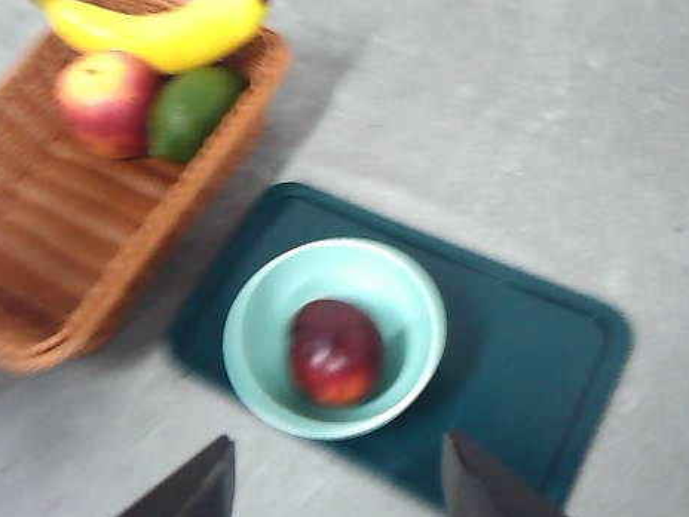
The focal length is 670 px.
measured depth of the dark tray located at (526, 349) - 41.1 centimeters
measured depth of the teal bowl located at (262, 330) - 40.4 centimeters
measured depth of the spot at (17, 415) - 43.6 centimeters
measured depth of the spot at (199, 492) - 9.6 centimeters
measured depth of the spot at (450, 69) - 53.4 centimeters
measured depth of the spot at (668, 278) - 42.4 centimeters
